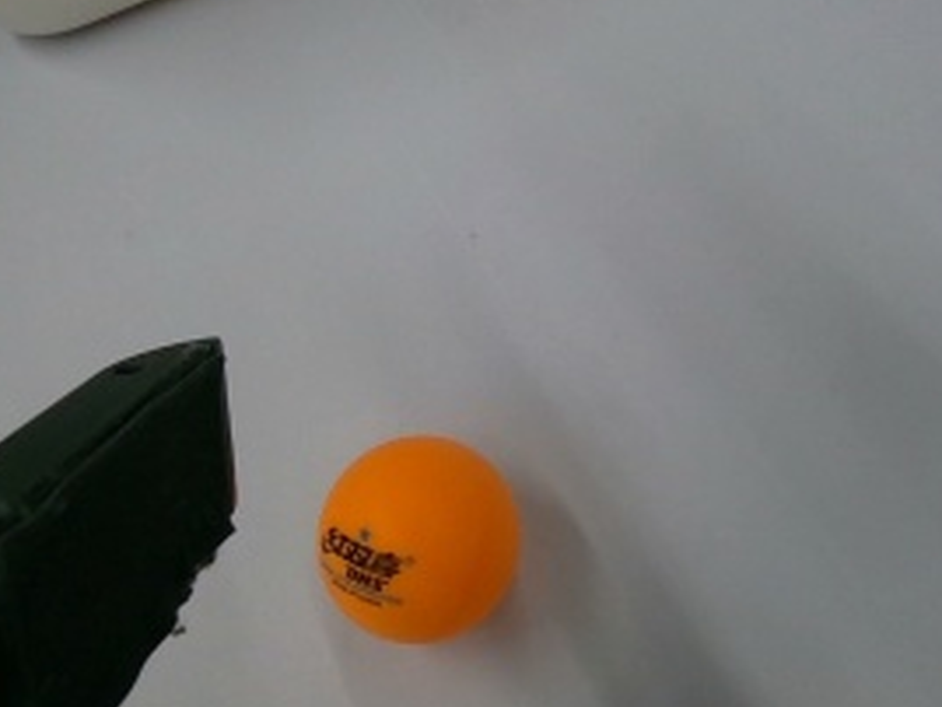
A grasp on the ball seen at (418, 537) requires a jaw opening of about 3.8 centimetres.
